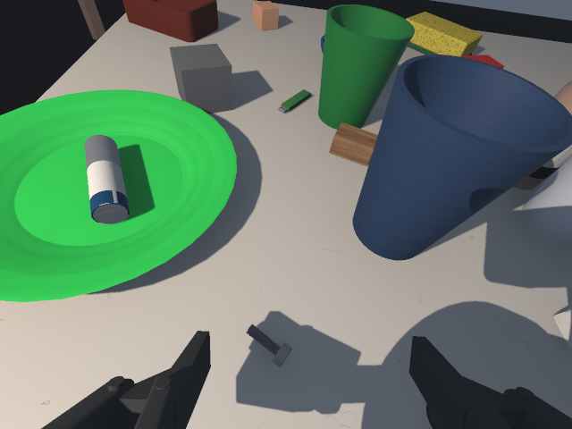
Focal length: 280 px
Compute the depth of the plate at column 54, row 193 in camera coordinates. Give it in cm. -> 20 cm
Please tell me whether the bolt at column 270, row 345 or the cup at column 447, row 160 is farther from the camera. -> The bolt
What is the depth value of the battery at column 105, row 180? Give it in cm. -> 18 cm
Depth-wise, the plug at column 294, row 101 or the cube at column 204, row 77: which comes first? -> The cube
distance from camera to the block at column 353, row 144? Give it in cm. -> 24 cm
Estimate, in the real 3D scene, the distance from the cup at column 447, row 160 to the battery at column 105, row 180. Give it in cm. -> 20 cm
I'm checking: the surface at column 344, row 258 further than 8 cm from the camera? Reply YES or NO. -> YES
